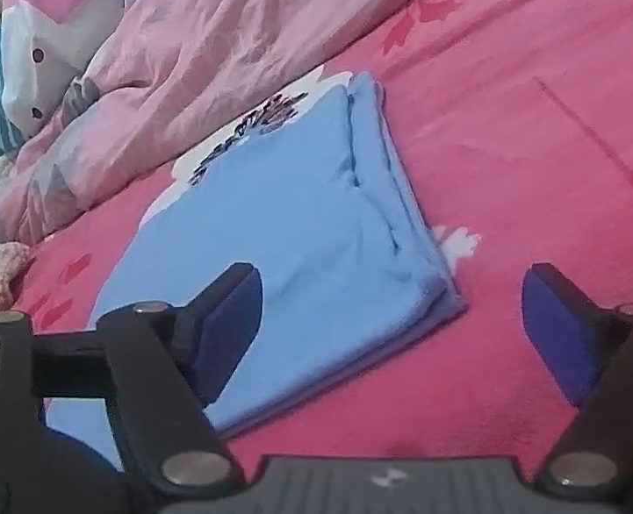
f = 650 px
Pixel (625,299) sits 16.6 cm from the camera.
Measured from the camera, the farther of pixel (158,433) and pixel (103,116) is pixel (103,116).
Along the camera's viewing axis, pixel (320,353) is 22.7 cm out.
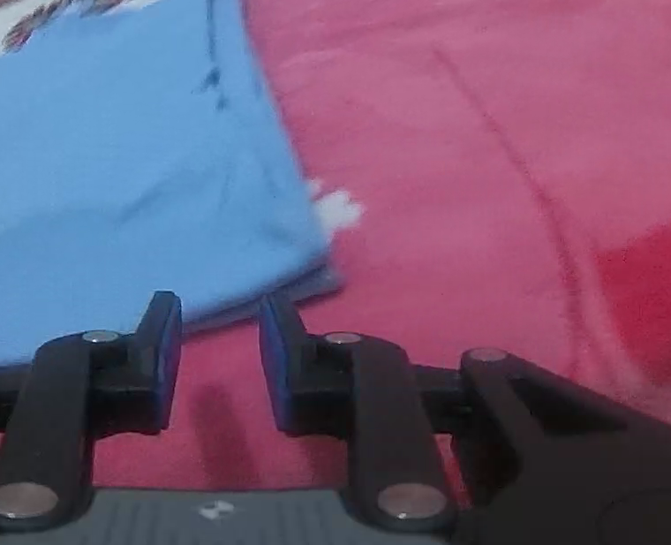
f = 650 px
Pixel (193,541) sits 5.6 cm from the camera.
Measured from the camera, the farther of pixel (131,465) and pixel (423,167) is pixel (423,167).
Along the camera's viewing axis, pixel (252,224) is 20.6 cm out.
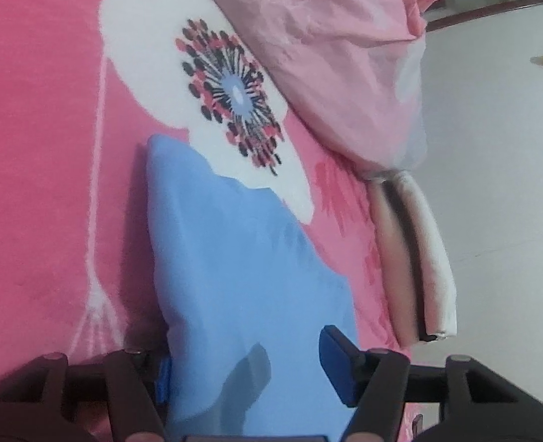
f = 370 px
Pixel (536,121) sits 136.5 cm from the camera.
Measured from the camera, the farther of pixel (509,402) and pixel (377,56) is pixel (377,56).
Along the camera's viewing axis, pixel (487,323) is 125.7 cm out.
